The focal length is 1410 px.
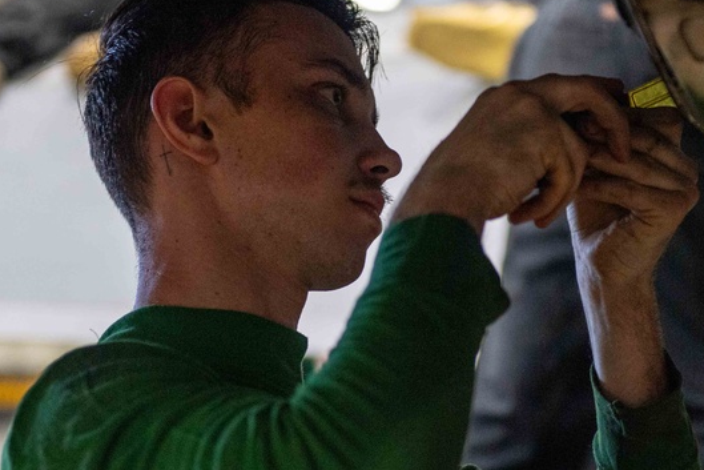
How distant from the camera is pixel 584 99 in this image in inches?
32.0

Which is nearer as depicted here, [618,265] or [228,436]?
[228,436]

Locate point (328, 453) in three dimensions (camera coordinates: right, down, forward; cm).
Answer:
(-1, 10, 67)

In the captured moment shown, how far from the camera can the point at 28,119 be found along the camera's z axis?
3.65 m

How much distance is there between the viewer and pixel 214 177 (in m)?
0.87

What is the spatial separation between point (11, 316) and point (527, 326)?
1599 millimetres

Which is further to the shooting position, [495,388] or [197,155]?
[495,388]

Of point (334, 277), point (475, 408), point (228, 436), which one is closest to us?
point (228, 436)

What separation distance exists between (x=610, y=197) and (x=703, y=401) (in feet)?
3.59

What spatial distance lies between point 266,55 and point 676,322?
3.74 feet

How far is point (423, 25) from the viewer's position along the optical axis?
342 centimetres

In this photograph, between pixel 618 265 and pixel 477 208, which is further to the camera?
pixel 618 265

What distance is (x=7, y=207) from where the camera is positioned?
3.44 m

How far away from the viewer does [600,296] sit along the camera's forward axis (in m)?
0.94

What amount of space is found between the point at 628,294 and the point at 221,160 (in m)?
0.29

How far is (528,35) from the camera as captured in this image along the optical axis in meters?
2.17

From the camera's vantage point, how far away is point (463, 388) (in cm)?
70

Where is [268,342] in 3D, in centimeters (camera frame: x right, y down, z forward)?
(-5, 7, 87)

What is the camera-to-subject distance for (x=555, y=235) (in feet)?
6.61

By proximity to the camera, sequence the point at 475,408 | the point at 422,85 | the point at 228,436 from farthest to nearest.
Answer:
the point at 422,85, the point at 475,408, the point at 228,436

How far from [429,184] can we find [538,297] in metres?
1.30

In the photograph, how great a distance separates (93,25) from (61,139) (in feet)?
7.37

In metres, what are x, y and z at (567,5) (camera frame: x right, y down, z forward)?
(0.32, -0.34, 2.07)
